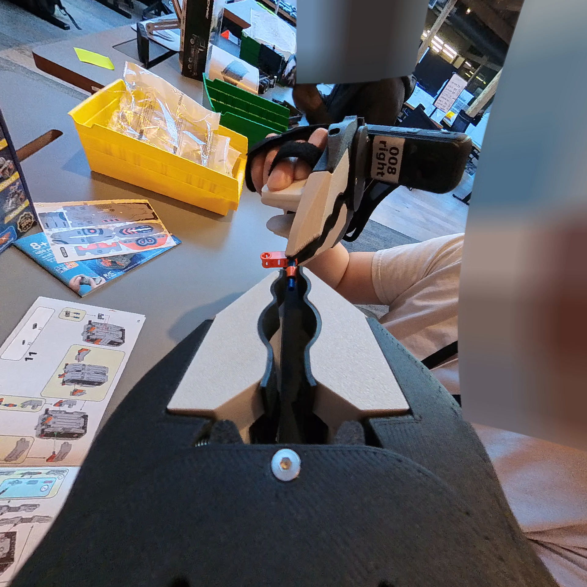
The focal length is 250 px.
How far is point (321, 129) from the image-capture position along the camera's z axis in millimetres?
192

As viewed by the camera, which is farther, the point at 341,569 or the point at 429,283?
the point at 429,283

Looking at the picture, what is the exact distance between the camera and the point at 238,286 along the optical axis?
1.552ft

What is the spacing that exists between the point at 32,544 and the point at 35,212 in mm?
399

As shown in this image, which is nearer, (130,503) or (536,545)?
(130,503)

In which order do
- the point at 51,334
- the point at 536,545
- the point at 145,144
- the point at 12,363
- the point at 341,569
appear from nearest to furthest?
the point at 341,569, the point at 536,545, the point at 12,363, the point at 51,334, the point at 145,144

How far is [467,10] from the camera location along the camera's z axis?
4.667 meters

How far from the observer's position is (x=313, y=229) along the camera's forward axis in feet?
0.522

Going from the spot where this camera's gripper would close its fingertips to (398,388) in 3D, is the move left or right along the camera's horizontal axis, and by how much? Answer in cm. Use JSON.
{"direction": "right", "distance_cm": 3.0}

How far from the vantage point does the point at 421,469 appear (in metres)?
0.049

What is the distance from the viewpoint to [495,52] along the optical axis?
15.788 ft

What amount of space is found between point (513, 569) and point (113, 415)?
8.6cm

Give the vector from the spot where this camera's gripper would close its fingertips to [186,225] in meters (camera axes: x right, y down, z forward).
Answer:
(-0.219, -0.125, 0.351)

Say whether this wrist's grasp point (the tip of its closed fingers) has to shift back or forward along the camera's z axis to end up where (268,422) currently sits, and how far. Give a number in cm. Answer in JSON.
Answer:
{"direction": "forward", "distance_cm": 19.2}

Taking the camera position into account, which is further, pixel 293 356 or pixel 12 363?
pixel 293 356

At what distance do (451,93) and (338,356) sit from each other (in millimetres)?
4234

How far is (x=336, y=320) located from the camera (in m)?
0.094

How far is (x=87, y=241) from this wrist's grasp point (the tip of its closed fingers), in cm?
41.1

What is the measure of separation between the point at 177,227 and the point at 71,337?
26.3cm

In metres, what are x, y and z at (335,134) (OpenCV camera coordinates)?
(0.030, -0.114, 0.177)

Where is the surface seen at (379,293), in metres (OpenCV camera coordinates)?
(0.157, -0.001, 0.448)

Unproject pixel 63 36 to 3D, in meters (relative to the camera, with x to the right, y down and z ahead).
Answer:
(-1.971, -2.199, 2.110)

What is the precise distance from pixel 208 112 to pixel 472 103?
658.6cm

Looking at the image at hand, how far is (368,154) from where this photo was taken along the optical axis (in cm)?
23.7

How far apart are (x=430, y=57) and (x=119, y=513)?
6.567 metres

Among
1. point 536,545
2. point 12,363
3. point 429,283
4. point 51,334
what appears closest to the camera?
point 536,545

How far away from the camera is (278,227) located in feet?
0.682
